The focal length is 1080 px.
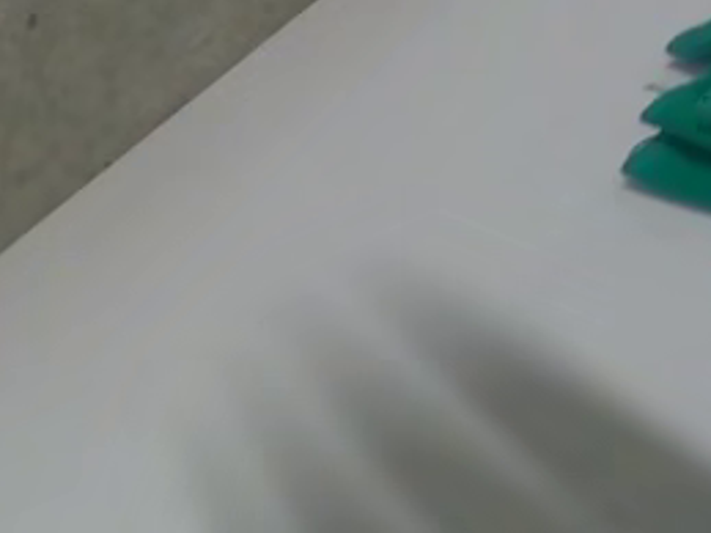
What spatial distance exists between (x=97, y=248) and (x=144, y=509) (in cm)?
24.2

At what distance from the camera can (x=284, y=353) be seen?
1.258ft

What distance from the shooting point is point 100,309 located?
1.649 ft

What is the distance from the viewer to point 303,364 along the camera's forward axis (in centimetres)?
37.2

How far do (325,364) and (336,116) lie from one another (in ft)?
0.622

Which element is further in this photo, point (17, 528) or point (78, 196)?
point (78, 196)

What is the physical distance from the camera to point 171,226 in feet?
1.742

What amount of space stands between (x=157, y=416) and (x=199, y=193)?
0.178 meters

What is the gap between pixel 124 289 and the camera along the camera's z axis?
50.3 centimetres

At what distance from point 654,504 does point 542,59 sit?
0.811ft

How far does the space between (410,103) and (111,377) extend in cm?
17.8

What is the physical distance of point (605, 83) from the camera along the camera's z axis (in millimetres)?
403

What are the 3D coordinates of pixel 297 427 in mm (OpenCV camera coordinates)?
(-19, 50, 344)

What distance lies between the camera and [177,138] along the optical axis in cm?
63.4

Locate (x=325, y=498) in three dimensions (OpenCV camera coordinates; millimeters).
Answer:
(-9, 63, 307)

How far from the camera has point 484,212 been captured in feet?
1.248

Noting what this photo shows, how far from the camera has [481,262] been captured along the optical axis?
1.175 ft

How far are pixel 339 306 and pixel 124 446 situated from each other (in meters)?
0.093

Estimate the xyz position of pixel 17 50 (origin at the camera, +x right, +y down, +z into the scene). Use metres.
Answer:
(-0.204, -0.130, 0.629)
